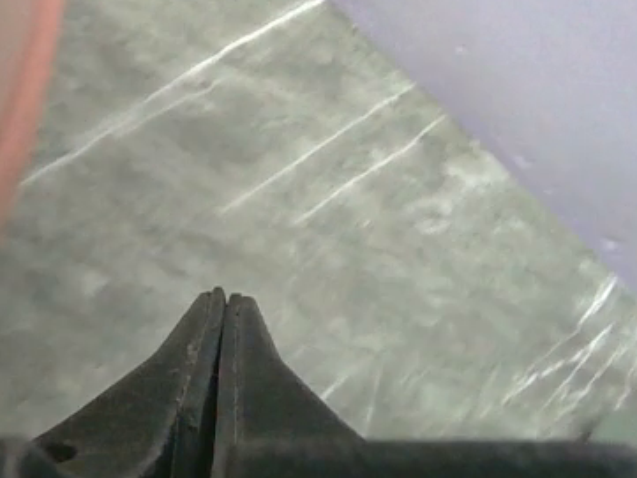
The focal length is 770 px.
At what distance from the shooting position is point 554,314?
0.302 metres

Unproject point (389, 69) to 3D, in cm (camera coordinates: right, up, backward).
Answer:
(2.5, 6.3, -28.4)

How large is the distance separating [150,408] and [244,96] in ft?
0.601

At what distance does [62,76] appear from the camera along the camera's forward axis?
232 millimetres

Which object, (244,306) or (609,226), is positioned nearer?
(244,306)

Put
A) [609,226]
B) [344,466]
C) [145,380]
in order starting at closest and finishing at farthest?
[344,466] < [145,380] < [609,226]

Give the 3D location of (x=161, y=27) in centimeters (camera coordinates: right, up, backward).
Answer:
(-5.2, 7.0, -24.8)

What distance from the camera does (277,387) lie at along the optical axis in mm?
96

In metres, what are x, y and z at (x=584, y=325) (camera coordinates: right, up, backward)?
(0.102, -0.033, -0.308)

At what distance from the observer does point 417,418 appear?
0.271m

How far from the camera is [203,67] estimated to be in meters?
0.252

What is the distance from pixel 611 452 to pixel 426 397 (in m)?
0.243

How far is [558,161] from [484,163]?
2.7 cm

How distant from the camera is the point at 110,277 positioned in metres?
0.230

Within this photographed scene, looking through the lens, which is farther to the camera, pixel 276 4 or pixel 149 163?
pixel 276 4

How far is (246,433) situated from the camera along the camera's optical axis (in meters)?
0.080

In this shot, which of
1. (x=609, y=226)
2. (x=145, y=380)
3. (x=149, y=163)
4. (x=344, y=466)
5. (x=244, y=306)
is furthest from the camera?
(x=609, y=226)

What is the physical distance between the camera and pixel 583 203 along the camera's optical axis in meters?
0.297

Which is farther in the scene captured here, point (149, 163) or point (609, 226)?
point (609, 226)

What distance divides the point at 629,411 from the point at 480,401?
5.6 cm

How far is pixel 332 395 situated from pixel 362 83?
4.36 inches

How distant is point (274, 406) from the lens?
0.089 m

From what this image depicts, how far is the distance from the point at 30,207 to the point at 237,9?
98mm
